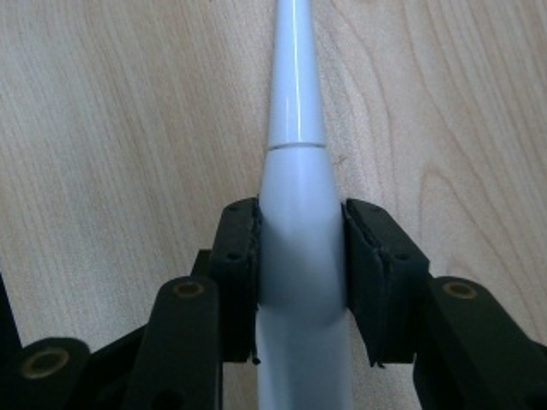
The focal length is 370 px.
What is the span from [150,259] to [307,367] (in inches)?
2.24

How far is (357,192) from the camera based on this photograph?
11.2 centimetres

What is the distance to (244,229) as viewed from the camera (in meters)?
0.081

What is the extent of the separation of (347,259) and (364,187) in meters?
0.029

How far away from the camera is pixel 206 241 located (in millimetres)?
112

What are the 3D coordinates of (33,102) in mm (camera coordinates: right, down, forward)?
(-74, -32, 113)

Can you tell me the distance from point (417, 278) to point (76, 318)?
99mm

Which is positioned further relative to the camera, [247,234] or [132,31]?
[132,31]

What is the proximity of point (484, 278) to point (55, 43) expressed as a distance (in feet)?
0.487

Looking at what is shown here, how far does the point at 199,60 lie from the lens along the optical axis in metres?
0.113

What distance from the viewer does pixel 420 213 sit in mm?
111

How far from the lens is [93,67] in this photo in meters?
0.113

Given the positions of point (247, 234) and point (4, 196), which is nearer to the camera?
point (247, 234)

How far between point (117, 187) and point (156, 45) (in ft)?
0.148

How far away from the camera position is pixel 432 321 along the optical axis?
6.6 centimetres

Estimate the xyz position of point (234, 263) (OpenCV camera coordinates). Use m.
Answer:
(-0.008, 0.011, 0.071)

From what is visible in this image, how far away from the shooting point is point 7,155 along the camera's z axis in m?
0.113

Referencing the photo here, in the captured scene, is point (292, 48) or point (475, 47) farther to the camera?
point (475, 47)

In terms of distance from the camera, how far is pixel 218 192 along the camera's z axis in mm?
112

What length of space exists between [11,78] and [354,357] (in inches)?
5.21

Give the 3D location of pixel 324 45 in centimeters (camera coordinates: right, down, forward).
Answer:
(1.5, -4.8, 11.2)
